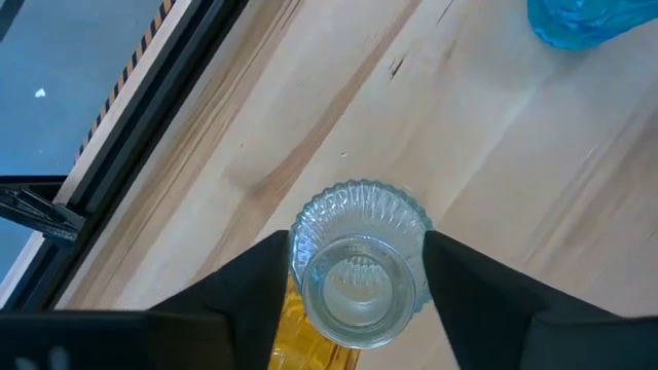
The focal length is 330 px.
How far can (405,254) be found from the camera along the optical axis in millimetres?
104

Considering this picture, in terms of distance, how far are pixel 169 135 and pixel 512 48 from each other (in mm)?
228

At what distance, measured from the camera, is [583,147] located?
0.194 meters

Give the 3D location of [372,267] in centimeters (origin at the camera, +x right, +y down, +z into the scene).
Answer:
(1.2, 2.4, 9.9)

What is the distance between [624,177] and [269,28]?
0.768ft

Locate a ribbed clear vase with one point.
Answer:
(359, 269)

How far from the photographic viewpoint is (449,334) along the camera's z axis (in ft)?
0.290

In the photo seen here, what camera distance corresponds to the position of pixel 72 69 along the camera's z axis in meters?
1.209

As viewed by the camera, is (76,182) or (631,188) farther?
(76,182)

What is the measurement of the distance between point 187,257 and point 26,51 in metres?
1.550

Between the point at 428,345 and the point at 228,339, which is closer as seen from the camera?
the point at 228,339

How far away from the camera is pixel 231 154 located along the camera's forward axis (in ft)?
0.732

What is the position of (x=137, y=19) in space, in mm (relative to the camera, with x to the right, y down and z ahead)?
(-681, -593, 1157)

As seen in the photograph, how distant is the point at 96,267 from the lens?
23.9 centimetres

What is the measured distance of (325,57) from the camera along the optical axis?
0.213m

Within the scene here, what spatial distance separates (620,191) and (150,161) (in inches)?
11.71

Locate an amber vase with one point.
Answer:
(309, 334)

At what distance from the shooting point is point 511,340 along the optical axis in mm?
64

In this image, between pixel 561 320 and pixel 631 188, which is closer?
pixel 561 320
